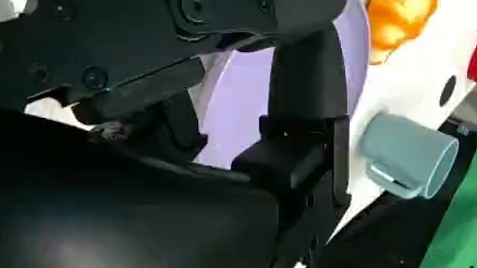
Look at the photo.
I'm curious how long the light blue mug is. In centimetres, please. 12.0
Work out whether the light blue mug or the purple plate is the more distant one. light blue mug
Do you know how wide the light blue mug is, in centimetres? 8.5
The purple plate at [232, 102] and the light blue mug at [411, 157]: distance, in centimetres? 25.8
